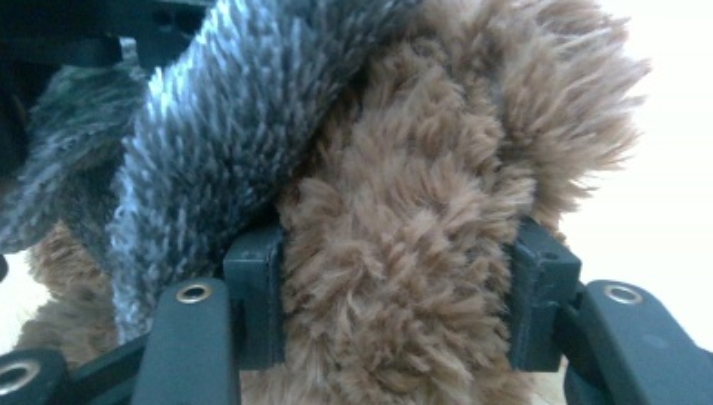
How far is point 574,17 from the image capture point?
0.249 ft

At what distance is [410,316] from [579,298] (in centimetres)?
3.1

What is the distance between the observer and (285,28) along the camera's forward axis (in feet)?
0.274

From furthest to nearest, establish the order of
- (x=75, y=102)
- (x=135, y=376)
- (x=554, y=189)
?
(x=75, y=102)
(x=554, y=189)
(x=135, y=376)

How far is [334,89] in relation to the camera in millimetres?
75

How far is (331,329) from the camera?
0.244ft

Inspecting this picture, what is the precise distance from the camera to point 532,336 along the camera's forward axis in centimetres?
7.2

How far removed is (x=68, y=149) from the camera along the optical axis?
110 mm

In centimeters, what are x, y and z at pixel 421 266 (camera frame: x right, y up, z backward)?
(1.2, -1.2, -7.2)

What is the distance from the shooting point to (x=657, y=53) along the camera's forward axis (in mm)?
214

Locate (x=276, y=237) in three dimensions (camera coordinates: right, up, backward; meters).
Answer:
(-0.015, -0.007, -0.076)

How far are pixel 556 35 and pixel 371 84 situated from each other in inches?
1.43

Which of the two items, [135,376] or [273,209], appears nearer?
[135,376]

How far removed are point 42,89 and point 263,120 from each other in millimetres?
72

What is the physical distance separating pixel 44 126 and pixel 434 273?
115mm

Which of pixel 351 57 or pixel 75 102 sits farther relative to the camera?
pixel 75 102

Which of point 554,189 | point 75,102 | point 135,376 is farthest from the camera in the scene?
point 75,102

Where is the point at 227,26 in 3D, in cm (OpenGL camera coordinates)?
(-2.8, 3.8, -8.4)

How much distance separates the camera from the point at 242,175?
0.310 feet

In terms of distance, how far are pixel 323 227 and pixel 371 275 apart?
1.3 centimetres

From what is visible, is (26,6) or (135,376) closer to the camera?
(135,376)

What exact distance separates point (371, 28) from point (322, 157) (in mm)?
29

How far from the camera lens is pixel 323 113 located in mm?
79
